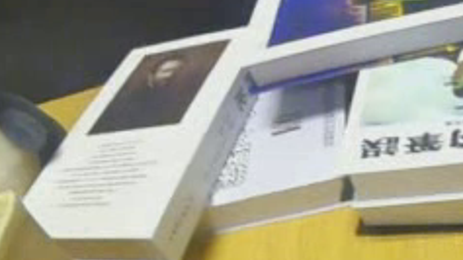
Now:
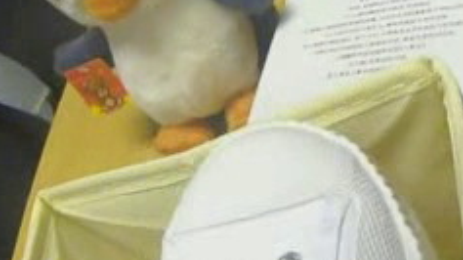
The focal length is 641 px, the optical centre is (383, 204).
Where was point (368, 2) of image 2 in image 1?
[103, 153]
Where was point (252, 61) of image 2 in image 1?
[24, 188]
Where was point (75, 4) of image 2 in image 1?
out of view
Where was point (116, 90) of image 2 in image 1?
out of view
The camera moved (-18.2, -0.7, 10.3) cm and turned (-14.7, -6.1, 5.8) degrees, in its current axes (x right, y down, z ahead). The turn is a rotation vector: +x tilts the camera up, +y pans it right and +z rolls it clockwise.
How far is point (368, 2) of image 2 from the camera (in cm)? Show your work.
In image 1: (103, 153)
Lens distortion: too large to triangulate
Estimated depth ≈ 38.6 cm
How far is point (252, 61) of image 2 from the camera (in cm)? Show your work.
In image 1: (24, 188)
Lens distortion: too large to triangulate
Estimated depth ≈ 44.0 cm
